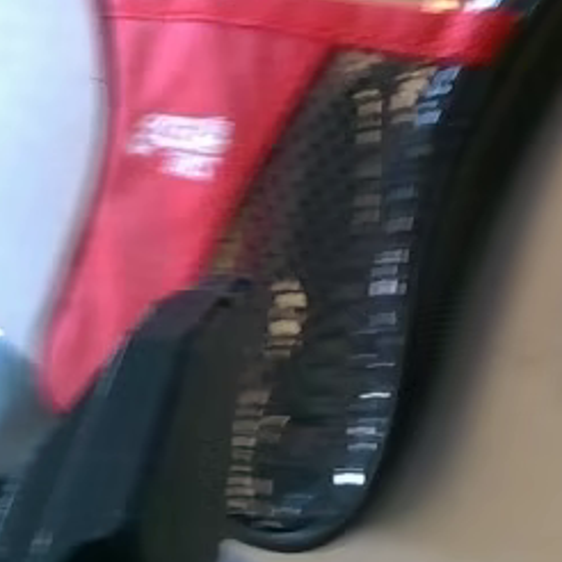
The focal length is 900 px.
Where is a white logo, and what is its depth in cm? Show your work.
Location: (193, 145)
Endpoints: (177, 174), (180, 117)
Span in the image = √((180 − 177)² + (174 − 117)²) = 57 px
Real span ≈ 1.5 cm
Distance from the camera = focal length × real span / span in the image = 900 × 1.5 / 57 = 23.7 cm
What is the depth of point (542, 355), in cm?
19.3
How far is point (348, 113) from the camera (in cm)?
20.8
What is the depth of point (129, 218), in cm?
24.3
